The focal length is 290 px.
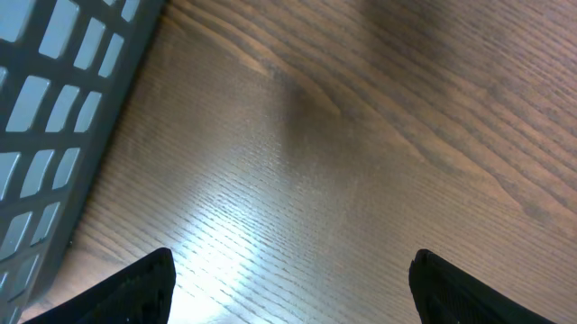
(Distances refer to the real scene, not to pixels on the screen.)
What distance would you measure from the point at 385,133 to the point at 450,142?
0.167ft

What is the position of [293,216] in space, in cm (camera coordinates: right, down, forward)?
(0.2, 4.2, 22.8)

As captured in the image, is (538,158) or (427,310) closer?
(427,310)

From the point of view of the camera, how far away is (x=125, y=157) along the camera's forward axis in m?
0.227

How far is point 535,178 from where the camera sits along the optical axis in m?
0.225

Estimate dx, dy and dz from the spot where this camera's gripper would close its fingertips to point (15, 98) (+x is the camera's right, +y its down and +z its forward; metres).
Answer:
(-0.113, -0.060, 0.025)

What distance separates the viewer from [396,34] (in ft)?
0.728

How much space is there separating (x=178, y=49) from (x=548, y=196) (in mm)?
308

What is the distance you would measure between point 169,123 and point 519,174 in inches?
10.82

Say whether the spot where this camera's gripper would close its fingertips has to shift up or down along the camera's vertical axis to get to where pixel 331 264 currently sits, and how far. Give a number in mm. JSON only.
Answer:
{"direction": "down", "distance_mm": 46}

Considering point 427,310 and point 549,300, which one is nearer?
point 427,310

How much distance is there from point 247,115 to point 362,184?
0.103 meters

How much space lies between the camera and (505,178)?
225 mm

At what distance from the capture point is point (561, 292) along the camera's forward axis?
0.749 feet

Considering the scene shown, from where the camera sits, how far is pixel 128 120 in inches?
8.88

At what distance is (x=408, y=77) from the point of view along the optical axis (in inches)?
8.78

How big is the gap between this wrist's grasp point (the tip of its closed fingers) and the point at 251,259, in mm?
144

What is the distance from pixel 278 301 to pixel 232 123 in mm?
145

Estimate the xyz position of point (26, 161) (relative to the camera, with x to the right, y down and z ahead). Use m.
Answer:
(-0.128, 0.000, 0.141)

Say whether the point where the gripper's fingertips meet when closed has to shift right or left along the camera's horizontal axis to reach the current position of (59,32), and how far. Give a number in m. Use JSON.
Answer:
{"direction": "left", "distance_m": 0.101}

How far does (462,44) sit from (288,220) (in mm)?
190

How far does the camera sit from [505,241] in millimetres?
227

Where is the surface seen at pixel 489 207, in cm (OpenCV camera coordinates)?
(15.4, 3.5, 22.6)

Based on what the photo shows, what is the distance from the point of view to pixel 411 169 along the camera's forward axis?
226 mm
